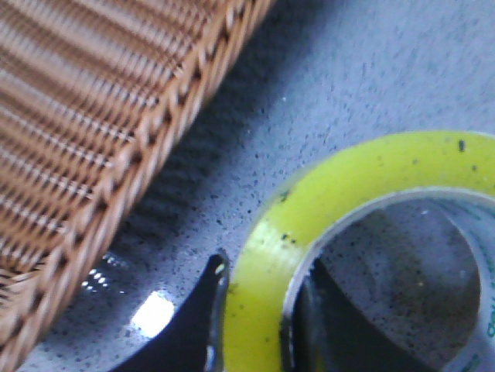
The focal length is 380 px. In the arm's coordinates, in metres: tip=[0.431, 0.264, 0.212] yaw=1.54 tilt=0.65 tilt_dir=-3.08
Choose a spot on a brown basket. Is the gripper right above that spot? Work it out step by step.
Brown basket: pixel (107, 79)
Where the gripper would land: (252, 280)
Error right in the picture ~ -0.084 m
Error up in the picture ~ 0.114 m
Picture right, in the arm's axes = (cos(yaw), sin(yaw)) = (cos(1.54), sin(1.54)) = (0.031, 1.000)
Picture up, in the arm's axes = (-sin(yaw), cos(yaw)) = (-1.000, 0.031)
Move = error right * picture right + error up * picture up = -0.084 * (0.031, 1.000) + 0.114 * (-1.000, 0.031) = (-0.117, -0.080) m
New position = tip + move = (0.431, 0.264) + (-0.117, -0.080) = (0.314, 0.184) m
Length of the move = sqrt((-0.117)**2 + (-0.080)**2) = 0.142 m
Lined up (within 0.02 m)? 0.142 >= 0.02, so no
